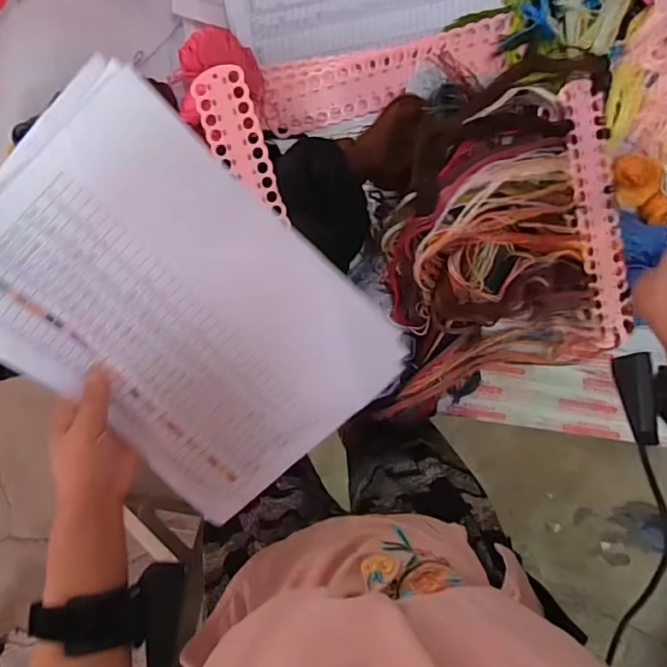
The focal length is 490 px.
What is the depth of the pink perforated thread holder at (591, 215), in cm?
57.2
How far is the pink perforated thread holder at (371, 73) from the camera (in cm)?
55.7
